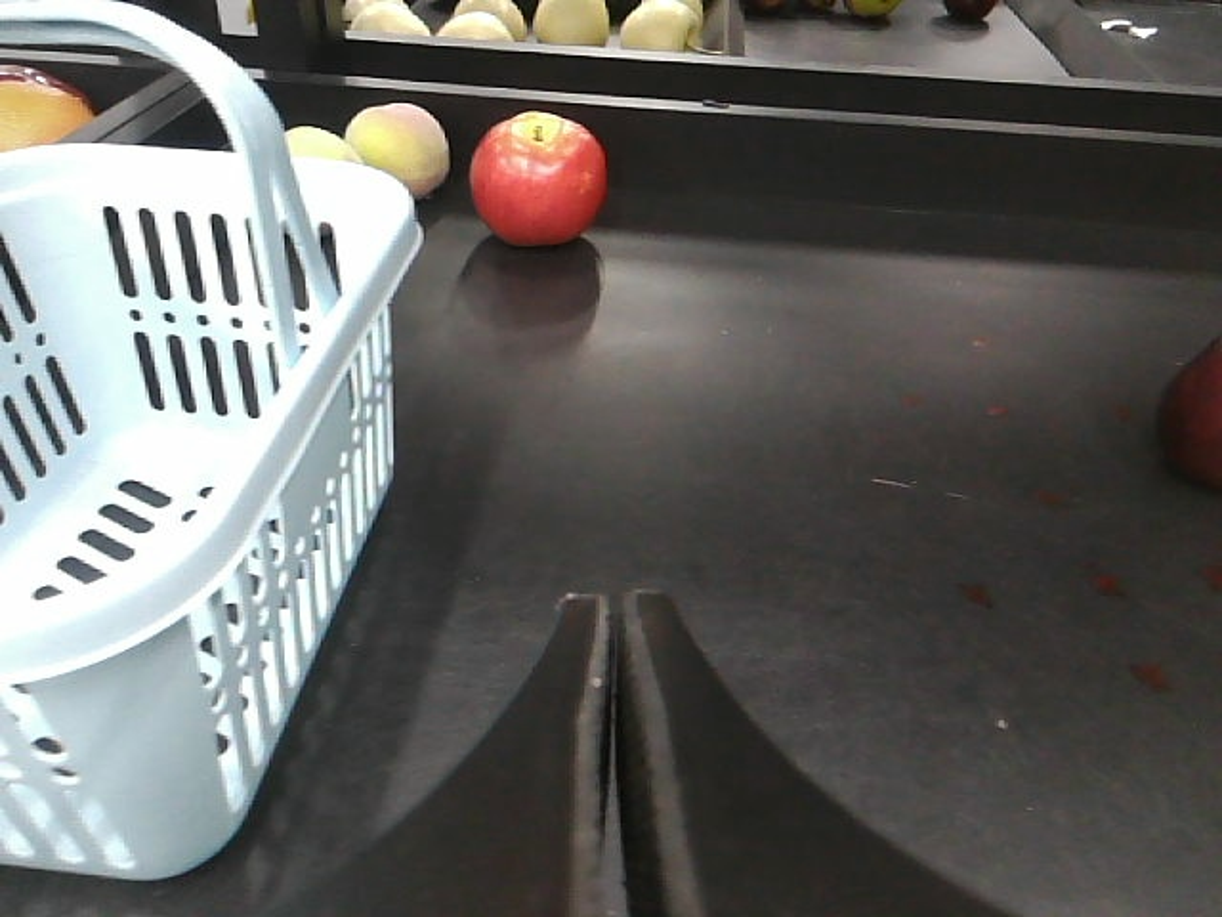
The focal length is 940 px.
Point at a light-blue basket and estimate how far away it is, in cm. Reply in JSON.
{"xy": [373, 268], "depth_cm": 35.5}
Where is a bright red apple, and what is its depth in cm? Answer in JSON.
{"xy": [539, 176], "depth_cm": 65.9}
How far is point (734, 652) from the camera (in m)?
0.40
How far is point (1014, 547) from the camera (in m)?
0.46
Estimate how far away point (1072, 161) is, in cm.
75.2
